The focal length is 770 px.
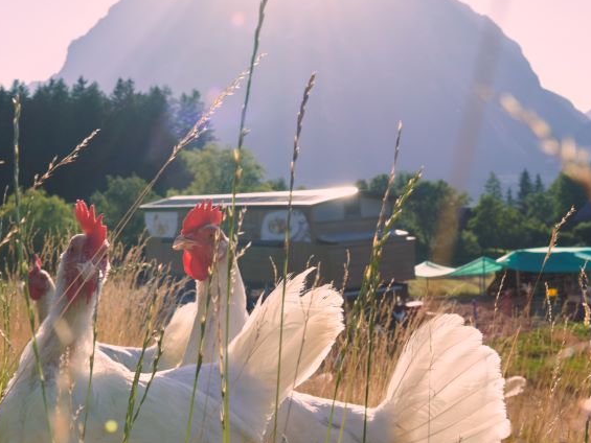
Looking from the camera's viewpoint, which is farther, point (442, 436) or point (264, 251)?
point (264, 251)

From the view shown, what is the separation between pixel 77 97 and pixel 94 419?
40898 mm

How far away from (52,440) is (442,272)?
34.5 metres

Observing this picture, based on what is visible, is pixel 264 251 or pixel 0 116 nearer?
pixel 264 251

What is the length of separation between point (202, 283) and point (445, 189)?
54.6 meters

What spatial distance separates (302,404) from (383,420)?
0.40 m

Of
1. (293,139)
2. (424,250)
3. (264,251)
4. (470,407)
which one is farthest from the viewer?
(424,250)

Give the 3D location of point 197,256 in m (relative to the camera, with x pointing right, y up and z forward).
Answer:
(-0.61, -0.22, 4.75)

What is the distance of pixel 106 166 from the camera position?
40.6m

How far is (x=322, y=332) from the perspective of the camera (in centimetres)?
387

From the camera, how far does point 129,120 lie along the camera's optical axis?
4188 centimetres

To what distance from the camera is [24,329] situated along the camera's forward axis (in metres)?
5.98

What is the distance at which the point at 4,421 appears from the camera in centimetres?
266

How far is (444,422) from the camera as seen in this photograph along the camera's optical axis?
3806mm

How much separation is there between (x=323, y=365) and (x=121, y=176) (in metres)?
34.4

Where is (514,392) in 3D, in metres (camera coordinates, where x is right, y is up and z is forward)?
(0.60, -0.48, 2.28)

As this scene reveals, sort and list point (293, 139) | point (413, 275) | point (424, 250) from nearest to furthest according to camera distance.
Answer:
point (293, 139)
point (413, 275)
point (424, 250)

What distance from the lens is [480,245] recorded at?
179 feet

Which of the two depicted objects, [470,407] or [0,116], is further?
[0,116]

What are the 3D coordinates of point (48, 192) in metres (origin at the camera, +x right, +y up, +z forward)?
(-12.31, 1.46, 37.17)

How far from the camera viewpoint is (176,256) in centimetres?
2071

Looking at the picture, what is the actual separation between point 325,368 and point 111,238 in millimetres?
4123

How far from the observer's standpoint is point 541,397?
242 inches
